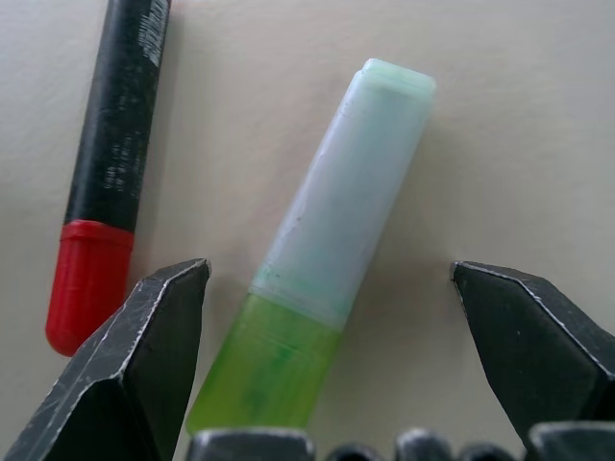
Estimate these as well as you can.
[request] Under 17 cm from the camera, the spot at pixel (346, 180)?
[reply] Yes
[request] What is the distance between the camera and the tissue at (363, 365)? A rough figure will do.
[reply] Not visible
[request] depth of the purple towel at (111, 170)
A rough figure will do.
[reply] Not found
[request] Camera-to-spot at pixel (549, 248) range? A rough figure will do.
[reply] 11 cm
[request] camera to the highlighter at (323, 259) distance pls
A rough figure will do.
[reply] 10 cm
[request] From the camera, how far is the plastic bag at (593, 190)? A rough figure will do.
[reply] Not visible
